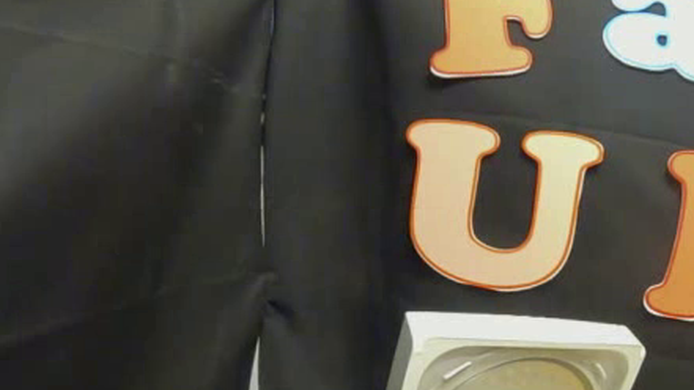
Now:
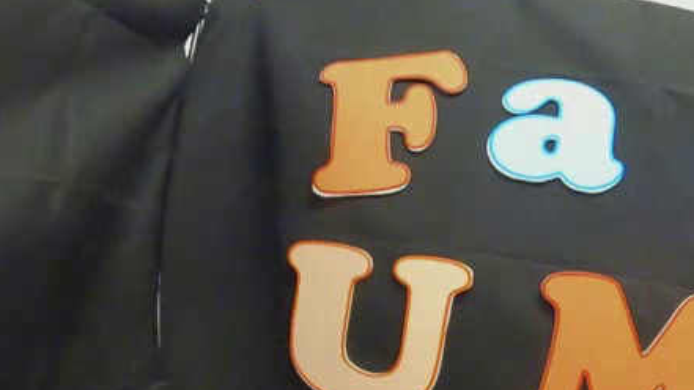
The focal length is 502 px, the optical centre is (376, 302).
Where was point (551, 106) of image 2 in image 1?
[658, 6]
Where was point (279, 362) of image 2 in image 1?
[394, 247]
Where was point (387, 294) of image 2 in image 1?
[517, 169]
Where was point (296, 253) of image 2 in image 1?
[416, 132]
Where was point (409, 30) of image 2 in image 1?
out of view
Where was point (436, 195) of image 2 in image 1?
[558, 78]
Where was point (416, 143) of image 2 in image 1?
[534, 31]
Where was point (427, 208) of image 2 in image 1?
[550, 89]
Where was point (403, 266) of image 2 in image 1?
[533, 141]
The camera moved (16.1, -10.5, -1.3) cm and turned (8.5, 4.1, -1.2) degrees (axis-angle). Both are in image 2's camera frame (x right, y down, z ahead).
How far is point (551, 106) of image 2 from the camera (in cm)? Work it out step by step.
Match in image 1: (658, 6)
Lens distortion: too large to triangulate
Depth ≈ 79.4 cm
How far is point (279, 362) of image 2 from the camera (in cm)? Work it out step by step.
Match in image 1: (394, 247)
Lens distortion: too large to triangulate
Depth ≈ 91.3 cm
